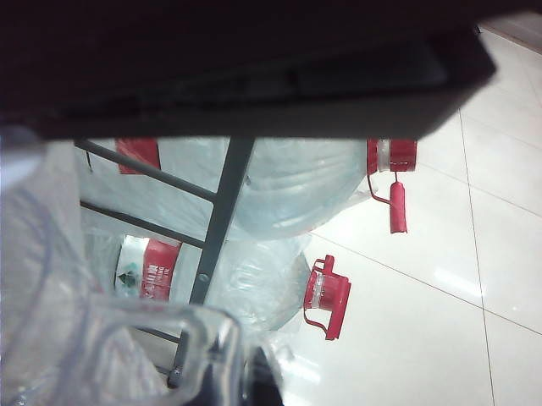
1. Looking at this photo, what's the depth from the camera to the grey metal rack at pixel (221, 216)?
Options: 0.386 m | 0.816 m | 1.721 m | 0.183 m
0.386 m
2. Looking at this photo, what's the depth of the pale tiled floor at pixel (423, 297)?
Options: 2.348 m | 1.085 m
1.085 m
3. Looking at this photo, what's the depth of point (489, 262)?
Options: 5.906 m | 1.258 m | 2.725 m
1.258 m
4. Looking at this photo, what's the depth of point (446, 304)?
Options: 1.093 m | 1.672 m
1.093 m
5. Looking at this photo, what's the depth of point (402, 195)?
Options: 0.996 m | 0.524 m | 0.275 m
0.524 m
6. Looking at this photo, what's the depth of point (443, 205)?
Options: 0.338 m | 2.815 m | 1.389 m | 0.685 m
1.389 m
